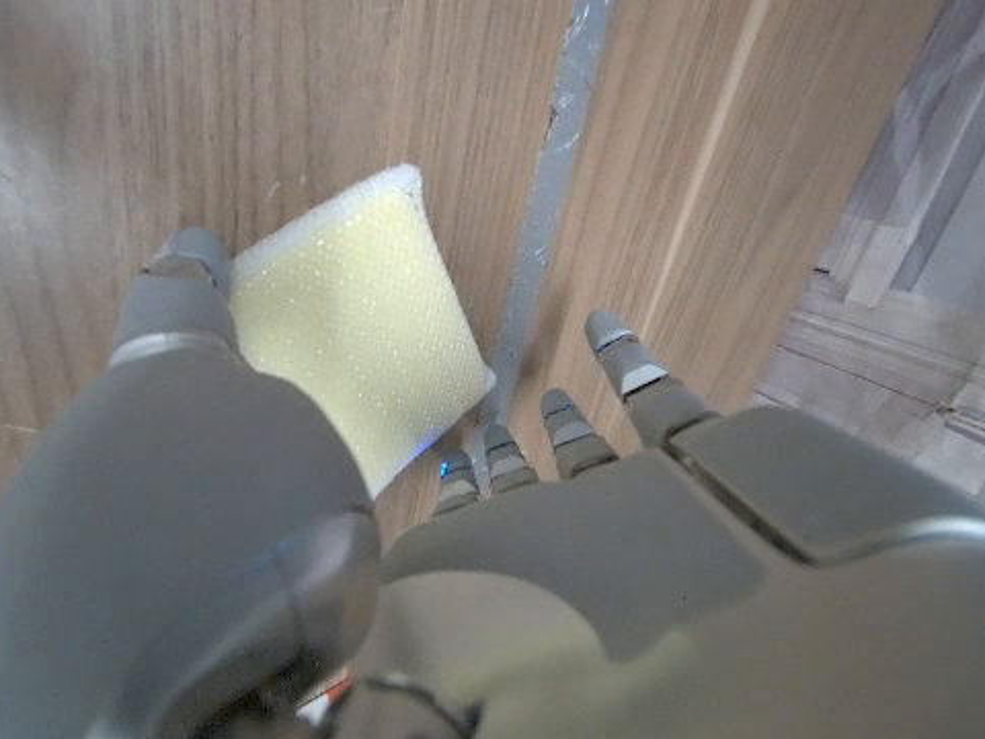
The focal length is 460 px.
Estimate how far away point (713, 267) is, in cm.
27.1
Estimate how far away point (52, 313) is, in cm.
12.9
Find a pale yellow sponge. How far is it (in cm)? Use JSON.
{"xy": [351, 325], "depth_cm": 15.7}
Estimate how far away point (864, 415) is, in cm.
30.3
